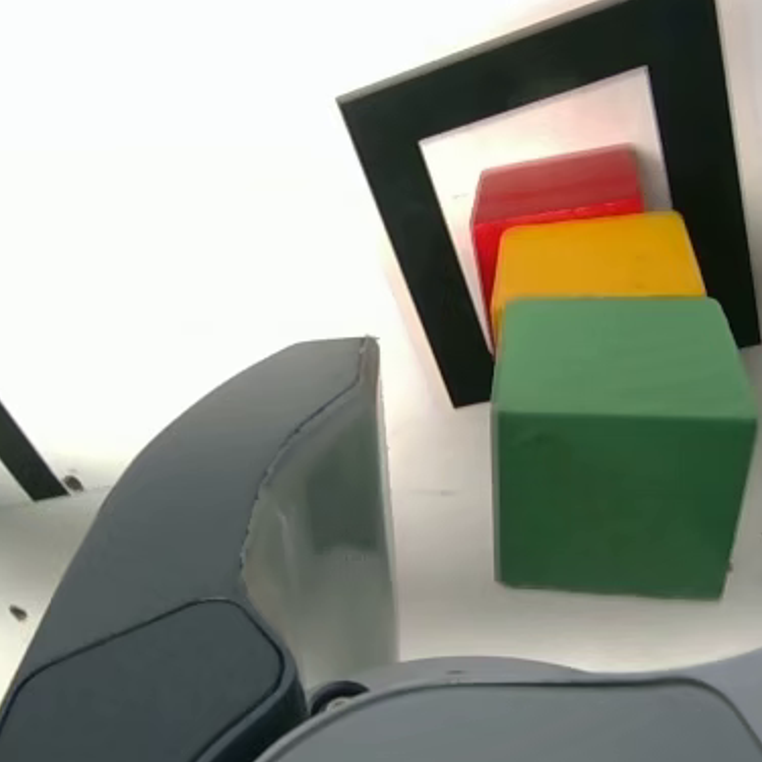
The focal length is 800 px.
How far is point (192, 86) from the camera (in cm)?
22.3
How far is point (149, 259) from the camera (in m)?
0.26
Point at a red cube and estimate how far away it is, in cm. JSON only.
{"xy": [586, 183], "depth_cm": 19.5}
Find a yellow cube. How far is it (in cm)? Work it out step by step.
Pixel: (626, 255)
Edge pixels: (494, 287), (689, 243)
Apparent size = sqrt((689 - 494)^2 + (287 - 243)^2) = 200 px
True size: about 4.2 cm
Depth = focal length * true size / apparent size = 800 * 4.2 / 200 = 16.8 cm
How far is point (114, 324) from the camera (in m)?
0.28
